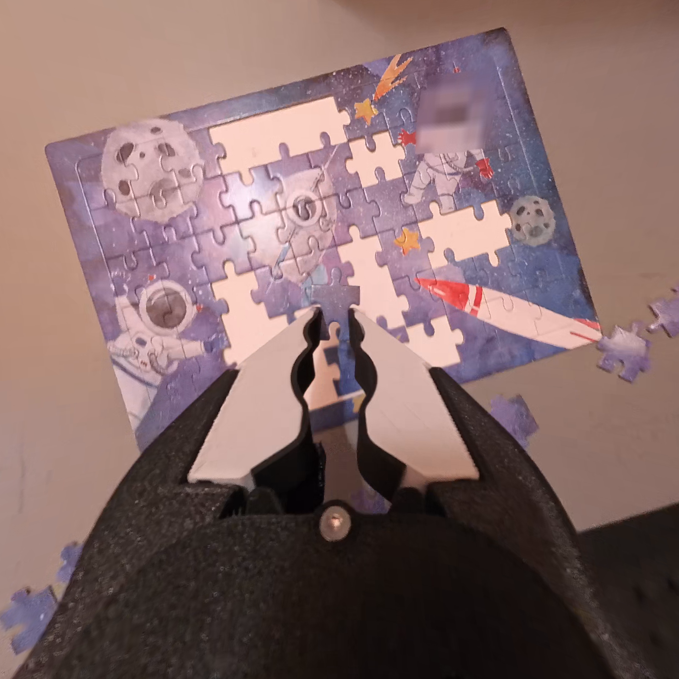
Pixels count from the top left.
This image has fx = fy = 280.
Prompt: Does the camera see the spot at pixel x=53, y=403 at a greater distance than the spot at pixel x=285, y=338?
Response: yes

Prompt: Which lies at the greater depth: the spot at pixel x=393, y=75 or the spot at pixel x=366, y=470?
Response: the spot at pixel x=393, y=75

Prompt: I want to know how far the spot at pixel x=471, y=17 is from the camera. In cm, please.
Response: ~18.8 cm

Prompt: From the camera's point of view, is the spot at pixel x=62, y=104 more than 7 cm away?
Response: yes

